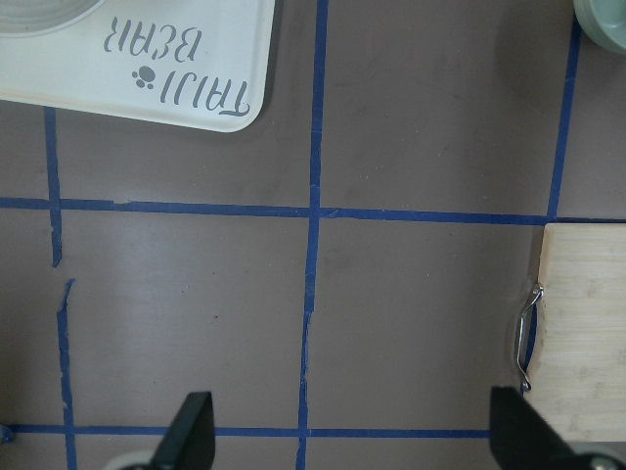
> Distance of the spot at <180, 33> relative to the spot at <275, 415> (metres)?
~0.385 m
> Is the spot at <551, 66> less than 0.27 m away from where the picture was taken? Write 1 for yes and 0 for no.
0
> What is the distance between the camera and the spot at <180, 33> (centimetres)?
~40.2 cm
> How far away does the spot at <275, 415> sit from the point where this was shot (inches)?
~19.0 in
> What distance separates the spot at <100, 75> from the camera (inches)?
~16.0 in
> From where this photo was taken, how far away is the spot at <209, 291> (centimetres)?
~45.1 cm
